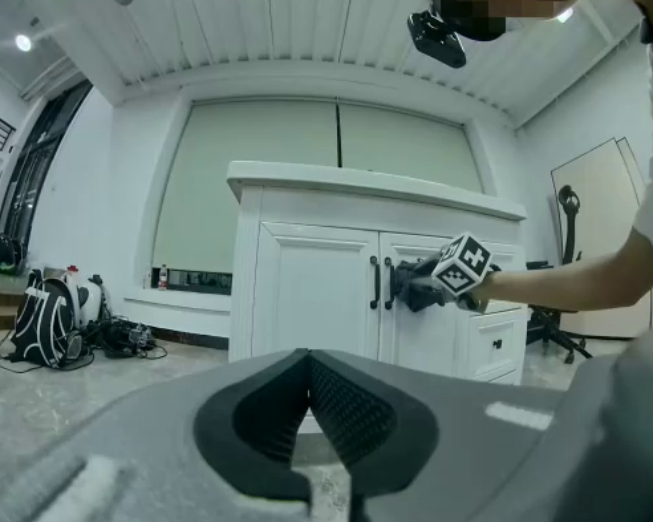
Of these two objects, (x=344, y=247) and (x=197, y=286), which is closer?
(x=344, y=247)

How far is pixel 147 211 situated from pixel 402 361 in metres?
2.036

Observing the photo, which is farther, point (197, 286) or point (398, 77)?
point (398, 77)

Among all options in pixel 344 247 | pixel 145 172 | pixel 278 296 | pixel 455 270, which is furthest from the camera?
pixel 145 172

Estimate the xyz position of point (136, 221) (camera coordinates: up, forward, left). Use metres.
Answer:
(0.332, 1.241, 1.605)

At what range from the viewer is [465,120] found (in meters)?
1.975

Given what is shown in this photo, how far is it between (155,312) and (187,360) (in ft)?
1.787

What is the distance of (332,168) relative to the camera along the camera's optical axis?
1.449 ft

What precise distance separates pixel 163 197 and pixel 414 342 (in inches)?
84.40

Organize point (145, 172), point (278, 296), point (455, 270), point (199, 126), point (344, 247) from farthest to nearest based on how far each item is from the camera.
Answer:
point (199, 126), point (145, 172), point (344, 247), point (278, 296), point (455, 270)

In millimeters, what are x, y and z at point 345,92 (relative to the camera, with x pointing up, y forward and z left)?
(1814, 1777, -255)

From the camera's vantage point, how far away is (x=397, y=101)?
186.8 cm

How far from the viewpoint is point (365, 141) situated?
1798 millimetres

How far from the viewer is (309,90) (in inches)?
68.61

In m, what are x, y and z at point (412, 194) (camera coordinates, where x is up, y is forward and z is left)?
(0.167, 0.484, -0.221)

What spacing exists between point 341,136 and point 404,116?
2.852 ft

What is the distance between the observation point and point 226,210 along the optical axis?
153.4 cm

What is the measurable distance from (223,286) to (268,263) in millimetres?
1280

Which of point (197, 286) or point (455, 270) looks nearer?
point (455, 270)

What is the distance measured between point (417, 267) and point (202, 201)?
5.762 ft

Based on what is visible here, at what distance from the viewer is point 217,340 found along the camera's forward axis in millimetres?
1264

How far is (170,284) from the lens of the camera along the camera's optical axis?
1.391 metres

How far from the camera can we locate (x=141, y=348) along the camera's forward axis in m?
0.891
